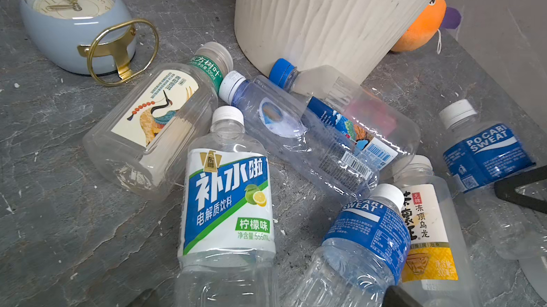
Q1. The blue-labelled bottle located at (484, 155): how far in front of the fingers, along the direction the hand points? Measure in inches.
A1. Something like 6.3 inches.

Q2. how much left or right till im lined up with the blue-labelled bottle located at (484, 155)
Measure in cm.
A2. Around 22.2 centimeters to the right.

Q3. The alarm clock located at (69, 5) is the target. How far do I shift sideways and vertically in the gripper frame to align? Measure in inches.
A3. To center the alarm clock located at (69, 5) on the tool axis, the gripper moves 7.3 inches to the left and 4.6 inches up.

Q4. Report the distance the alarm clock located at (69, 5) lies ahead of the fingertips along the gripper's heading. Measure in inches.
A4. 7.8 inches or so.

